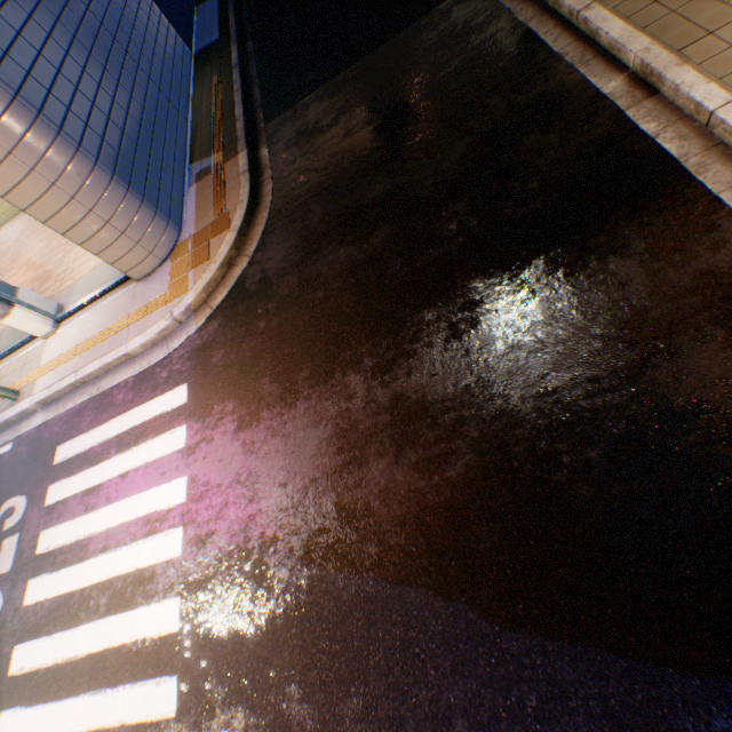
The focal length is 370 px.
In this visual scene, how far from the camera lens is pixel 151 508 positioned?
5176 mm

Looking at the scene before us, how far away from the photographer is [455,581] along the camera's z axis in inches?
129

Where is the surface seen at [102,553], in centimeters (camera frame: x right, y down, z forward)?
(-378, 268, 525)

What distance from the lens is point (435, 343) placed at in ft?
14.0

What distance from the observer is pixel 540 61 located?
5.32 m

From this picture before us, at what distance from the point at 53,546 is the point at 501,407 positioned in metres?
7.04

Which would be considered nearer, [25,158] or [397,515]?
[397,515]

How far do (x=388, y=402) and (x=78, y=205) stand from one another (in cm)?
605

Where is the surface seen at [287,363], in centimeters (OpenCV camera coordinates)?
(-110, -4, 514)

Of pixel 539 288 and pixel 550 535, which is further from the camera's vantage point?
pixel 539 288

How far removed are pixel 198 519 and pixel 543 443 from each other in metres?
4.25

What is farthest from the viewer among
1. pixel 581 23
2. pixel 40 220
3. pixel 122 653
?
pixel 40 220

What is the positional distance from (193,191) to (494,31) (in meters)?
6.41

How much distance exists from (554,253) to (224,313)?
4.97 metres

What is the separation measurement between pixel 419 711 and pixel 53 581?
5.65 metres

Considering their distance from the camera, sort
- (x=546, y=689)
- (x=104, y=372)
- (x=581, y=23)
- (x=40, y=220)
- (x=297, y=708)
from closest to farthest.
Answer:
(x=546, y=689) → (x=297, y=708) → (x=581, y=23) → (x=40, y=220) → (x=104, y=372)

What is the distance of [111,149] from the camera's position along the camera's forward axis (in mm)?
6473

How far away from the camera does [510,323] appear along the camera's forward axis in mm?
3980

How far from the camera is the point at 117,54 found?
780cm

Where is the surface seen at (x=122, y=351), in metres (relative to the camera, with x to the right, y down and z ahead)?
(-4.44, -0.26, 6.68)

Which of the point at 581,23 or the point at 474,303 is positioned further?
the point at 581,23

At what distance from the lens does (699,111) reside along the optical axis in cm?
384

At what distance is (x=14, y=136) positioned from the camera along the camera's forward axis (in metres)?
5.14
